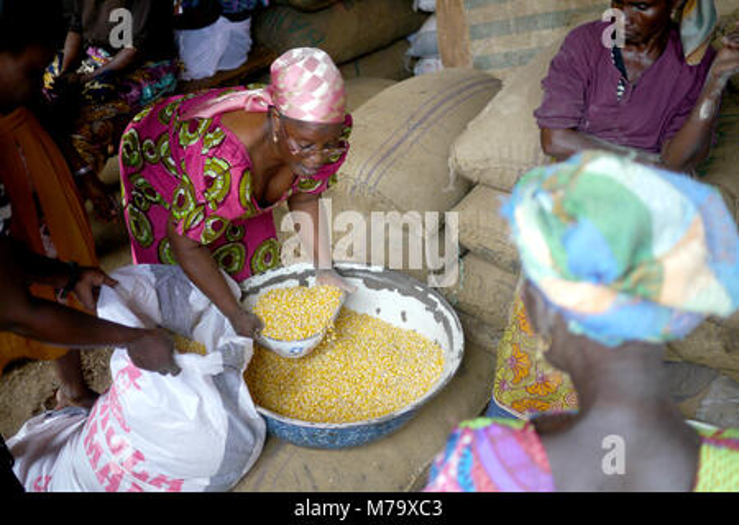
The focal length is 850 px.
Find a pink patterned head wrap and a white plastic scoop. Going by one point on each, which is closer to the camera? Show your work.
Pink patterned head wrap: pixel (291, 91), depth ≈ 212.4 cm
White plastic scoop: pixel (299, 343), depth ≈ 240.5 cm
Comparison: 212.4 < 240.5
Closer to the camera: pink patterned head wrap
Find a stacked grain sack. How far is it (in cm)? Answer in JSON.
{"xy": [406, 174], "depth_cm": 286.9}
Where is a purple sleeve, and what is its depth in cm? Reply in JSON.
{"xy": [565, 84], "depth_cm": 243.9}
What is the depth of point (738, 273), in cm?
148.5
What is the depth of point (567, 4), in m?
3.183
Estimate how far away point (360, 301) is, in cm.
274.0
